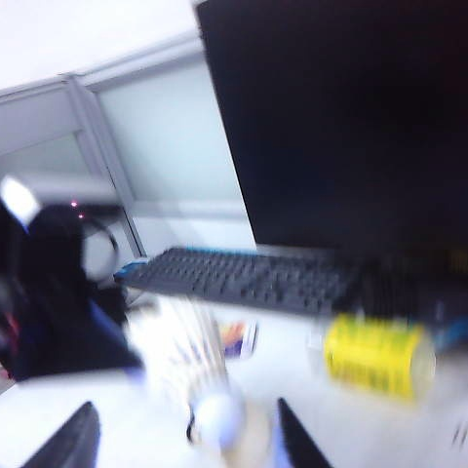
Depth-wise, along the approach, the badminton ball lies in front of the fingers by 12 cm.
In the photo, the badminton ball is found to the left of the gripper.
